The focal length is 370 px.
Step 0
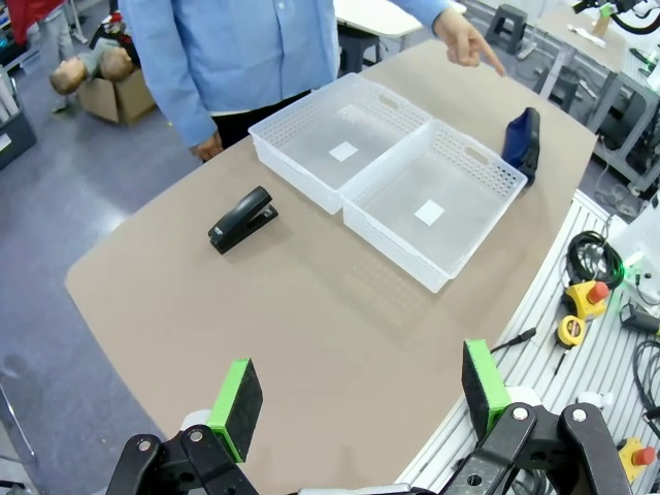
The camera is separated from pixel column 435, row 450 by 0.57 m.
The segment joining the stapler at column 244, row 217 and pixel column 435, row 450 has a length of 0.50 m.
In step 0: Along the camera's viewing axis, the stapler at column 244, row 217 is 0.56 m out.
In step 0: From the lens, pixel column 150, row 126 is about 2.07 m away.
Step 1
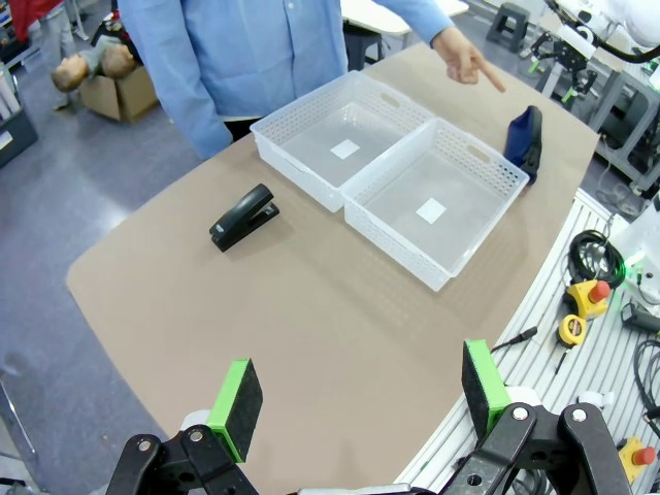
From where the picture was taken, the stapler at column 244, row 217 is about 0.56 m away.
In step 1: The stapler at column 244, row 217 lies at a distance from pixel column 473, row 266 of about 0.38 m.
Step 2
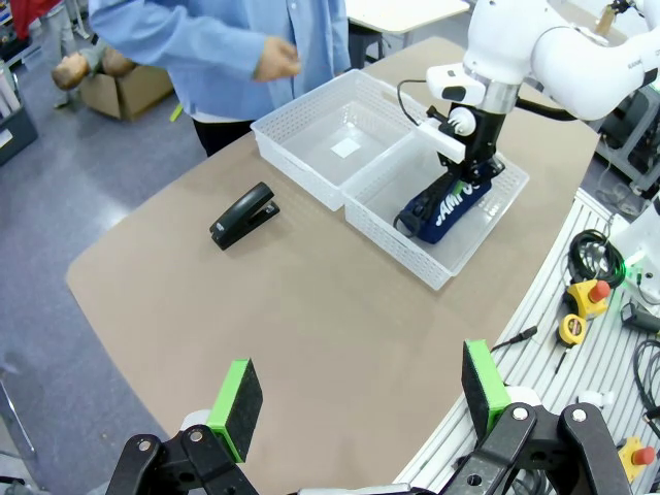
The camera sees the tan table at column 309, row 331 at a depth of 0.52 m.
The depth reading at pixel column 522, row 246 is 0.62 m.
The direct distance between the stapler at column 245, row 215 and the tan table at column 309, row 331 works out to 0.20 m.
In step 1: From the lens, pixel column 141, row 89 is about 1.94 m away.
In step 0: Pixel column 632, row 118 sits 2.06 m from the camera.
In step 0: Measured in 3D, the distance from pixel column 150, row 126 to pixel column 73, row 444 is 1.85 m.
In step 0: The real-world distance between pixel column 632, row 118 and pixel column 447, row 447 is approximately 2.92 m.
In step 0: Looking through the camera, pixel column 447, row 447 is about 0.56 m away.
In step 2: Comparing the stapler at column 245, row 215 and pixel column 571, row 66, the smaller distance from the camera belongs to pixel column 571, row 66.
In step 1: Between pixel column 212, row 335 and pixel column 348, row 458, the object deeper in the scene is pixel column 212, row 335.
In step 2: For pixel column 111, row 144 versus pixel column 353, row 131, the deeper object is pixel column 111, row 144.
